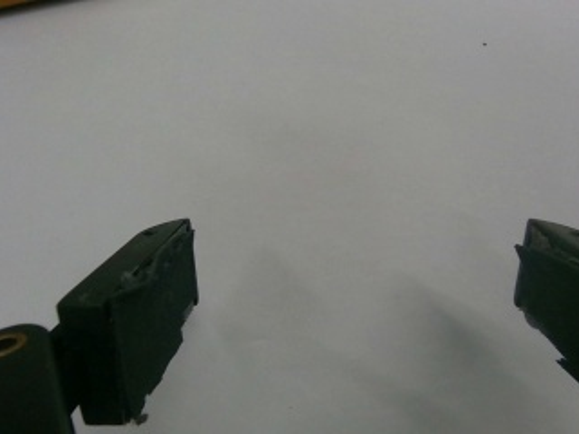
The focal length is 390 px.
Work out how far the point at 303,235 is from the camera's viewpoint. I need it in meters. That's 0.130 meters.
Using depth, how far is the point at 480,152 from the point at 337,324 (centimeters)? Best guess: 9.1 centimeters.
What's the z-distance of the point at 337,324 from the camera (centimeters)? Roughly 11.5 centimeters from the viewpoint.
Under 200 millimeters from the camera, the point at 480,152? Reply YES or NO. YES
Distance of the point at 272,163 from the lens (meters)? 0.145 meters.
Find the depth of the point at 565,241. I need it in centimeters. 7.3 centimeters, roughly.
